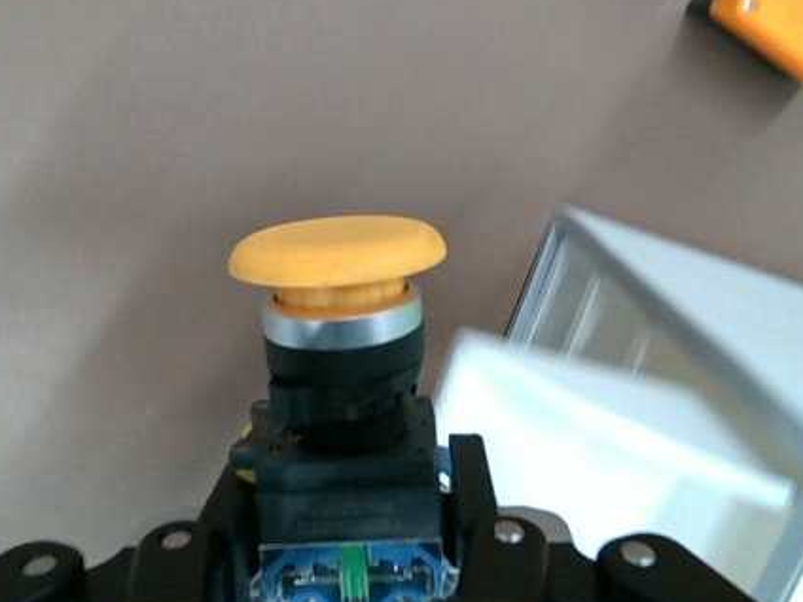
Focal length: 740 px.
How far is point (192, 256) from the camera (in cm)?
45.6
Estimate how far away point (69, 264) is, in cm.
45.3
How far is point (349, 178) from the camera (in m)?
0.448
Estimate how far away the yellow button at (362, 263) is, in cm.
13.9
